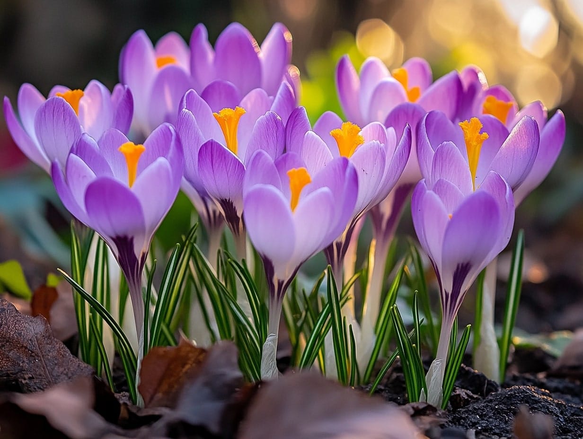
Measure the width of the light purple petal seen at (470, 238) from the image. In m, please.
0.019 m.
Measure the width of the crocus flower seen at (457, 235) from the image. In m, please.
0.035 m.
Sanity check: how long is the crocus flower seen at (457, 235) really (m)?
0.099 m.
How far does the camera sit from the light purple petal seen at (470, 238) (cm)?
35.4 cm.
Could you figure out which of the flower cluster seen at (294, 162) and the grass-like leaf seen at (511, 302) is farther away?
The grass-like leaf.
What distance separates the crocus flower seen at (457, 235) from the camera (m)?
0.354 m.
